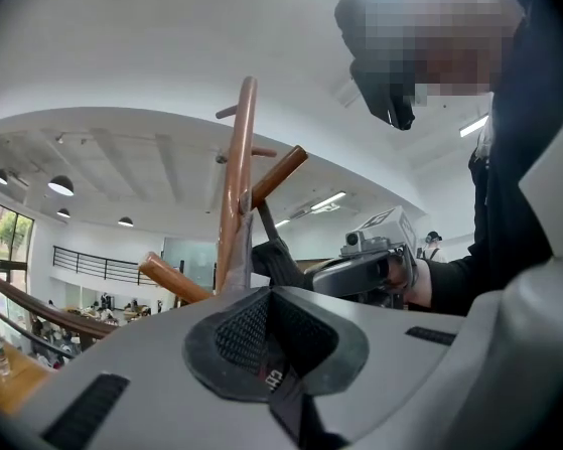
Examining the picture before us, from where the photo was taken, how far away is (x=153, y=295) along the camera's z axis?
468.1cm

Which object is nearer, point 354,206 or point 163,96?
point 163,96

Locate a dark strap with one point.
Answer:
[289, 398]

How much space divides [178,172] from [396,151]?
5.232 metres

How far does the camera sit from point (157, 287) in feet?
15.887

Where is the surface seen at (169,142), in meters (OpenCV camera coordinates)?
(-2.311, -1.699, 2.430)

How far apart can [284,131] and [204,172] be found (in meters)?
3.385

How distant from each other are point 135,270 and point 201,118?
700.5cm

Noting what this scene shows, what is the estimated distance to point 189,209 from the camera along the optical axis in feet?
19.149

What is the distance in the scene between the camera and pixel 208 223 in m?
6.312

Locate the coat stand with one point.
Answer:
(236, 187)

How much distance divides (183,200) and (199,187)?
55.69 inches

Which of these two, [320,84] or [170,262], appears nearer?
[320,84]

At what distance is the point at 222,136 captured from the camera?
0.862 meters

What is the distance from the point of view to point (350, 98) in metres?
1.619

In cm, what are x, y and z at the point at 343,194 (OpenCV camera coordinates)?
(158.0, -74.8, 366.2)

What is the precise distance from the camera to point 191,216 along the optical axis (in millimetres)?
5915

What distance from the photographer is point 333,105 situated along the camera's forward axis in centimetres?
159.7

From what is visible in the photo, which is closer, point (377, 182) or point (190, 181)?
point (377, 182)
